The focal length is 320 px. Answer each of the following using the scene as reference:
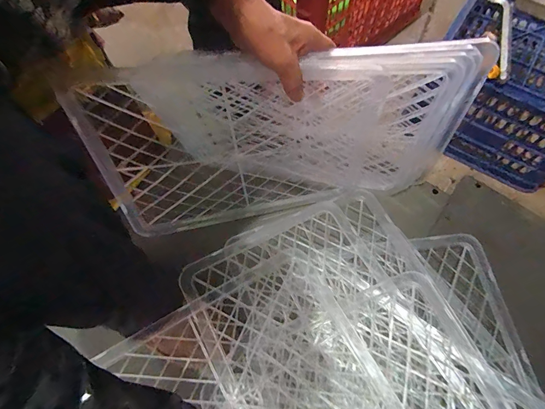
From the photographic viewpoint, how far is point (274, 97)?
1.469ft

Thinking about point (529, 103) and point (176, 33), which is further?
point (176, 33)

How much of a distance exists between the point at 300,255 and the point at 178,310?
21.5 centimetres

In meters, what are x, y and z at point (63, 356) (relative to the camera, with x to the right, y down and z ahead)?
(-0.164, 0.120, 0.261)

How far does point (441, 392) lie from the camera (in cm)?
43.3

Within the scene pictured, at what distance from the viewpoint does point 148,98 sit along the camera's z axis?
43.8 centimetres

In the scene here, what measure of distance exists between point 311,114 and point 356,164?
146 millimetres

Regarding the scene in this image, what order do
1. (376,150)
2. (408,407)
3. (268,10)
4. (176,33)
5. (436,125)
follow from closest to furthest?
(268,10), (408,407), (436,125), (376,150), (176,33)

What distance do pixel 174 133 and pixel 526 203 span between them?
685 millimetres

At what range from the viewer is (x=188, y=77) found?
0.423m

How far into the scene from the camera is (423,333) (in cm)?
47.2

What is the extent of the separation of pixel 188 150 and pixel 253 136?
10.9 centimetres

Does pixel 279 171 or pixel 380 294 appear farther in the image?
pixel 279 171

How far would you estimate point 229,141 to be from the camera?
0.489 m

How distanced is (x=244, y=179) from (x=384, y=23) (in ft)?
1.974

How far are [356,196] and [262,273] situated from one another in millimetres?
243

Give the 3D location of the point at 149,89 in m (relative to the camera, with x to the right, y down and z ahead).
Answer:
(-0.161, -0.151, 0.428)

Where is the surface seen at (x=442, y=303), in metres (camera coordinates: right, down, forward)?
(0.261, 0.151, 0.478)

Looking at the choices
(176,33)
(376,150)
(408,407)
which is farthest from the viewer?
(176,33)

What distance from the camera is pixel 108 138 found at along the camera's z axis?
1.503 feet

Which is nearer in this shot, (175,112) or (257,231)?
(175,112)

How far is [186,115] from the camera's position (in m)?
0.464

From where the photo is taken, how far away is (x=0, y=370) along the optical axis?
21.9 centimetres
